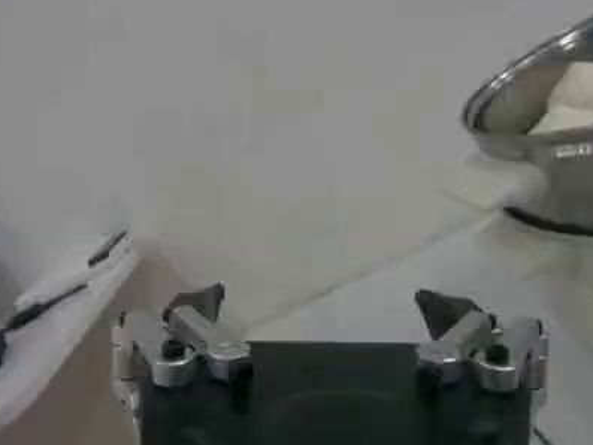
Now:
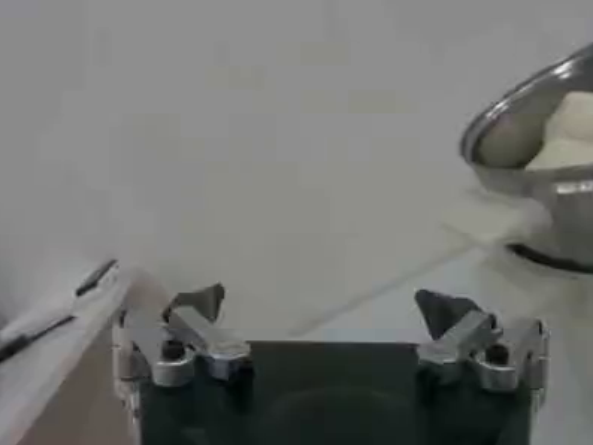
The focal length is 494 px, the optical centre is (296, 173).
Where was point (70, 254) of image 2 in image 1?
[82, 226]
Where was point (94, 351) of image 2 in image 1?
[106, 320]
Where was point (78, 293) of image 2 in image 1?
[90, 263]
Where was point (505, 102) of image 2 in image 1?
[509, 72]
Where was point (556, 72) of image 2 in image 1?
[560, 43]
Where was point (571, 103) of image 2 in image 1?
[575, 72]
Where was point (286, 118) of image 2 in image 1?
[292, 92]
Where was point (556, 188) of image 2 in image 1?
[555, 152]
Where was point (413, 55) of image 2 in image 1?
[419, 29]
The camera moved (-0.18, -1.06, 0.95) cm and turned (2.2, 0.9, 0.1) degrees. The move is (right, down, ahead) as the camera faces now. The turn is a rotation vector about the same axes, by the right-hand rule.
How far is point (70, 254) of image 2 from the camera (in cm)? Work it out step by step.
Same point in image 1: (82, 226)
Lens distortion: small
Without the rotation = (82, 226) rotated by (-2.2, -0.9, -0.1) degrees = (72, 246)
Disparity in y = 246 - 254 = -8 px, too small to triangulate
Depth ≈ 72.0 cm
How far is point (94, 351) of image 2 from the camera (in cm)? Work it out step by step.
Same point in image 1: (106, 320)
Lens distortion: small
Without the rotation = (106, 320) rotated by (-2.2, -0.9, -0.1) degrees = (95, 342)
Disparity in y = 342 - 351 = -9 px, too small to triangulate
Depth ≈ 74.4 cm
